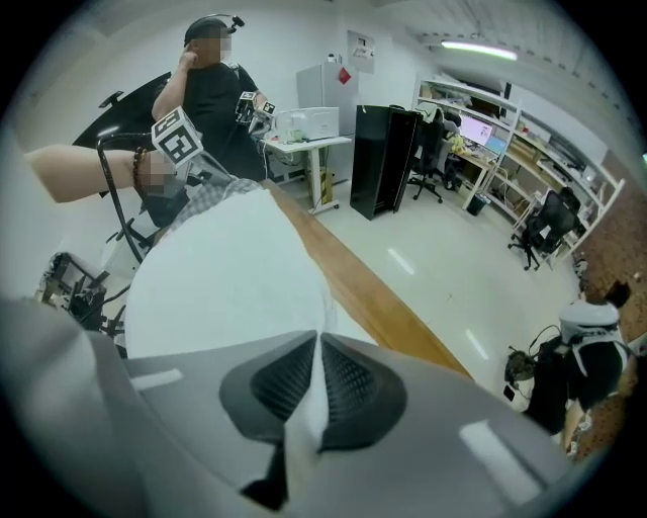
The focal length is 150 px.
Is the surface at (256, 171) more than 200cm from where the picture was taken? no
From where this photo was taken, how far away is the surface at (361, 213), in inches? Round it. 63in
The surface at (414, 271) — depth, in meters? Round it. 1.17m
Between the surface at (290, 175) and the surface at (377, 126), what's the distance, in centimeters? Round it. 151cm
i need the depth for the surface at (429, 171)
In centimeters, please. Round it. 151cm
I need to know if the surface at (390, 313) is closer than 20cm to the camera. no
